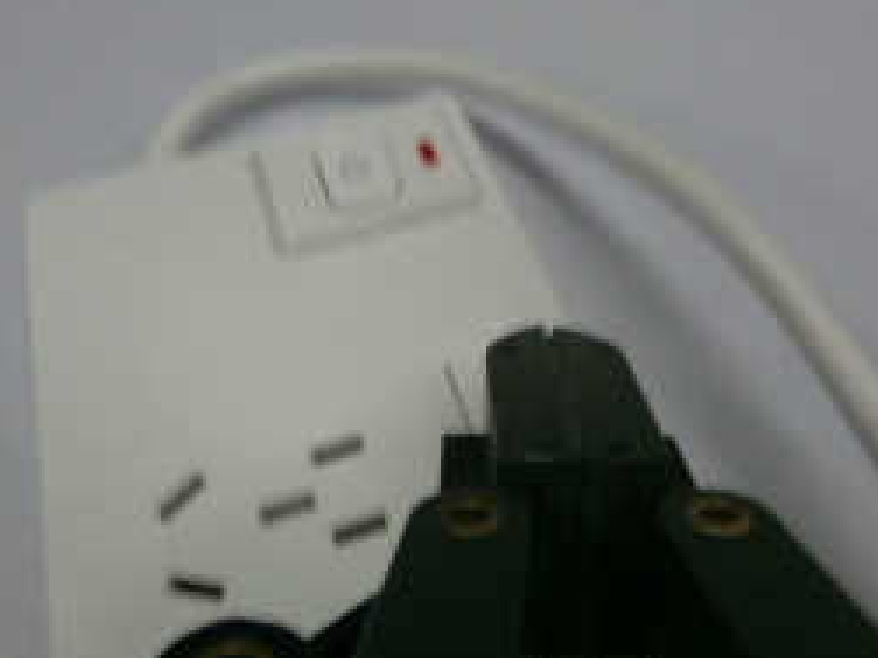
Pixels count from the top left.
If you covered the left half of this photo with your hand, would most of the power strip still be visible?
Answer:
No.
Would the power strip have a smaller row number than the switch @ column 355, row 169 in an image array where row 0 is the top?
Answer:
No.
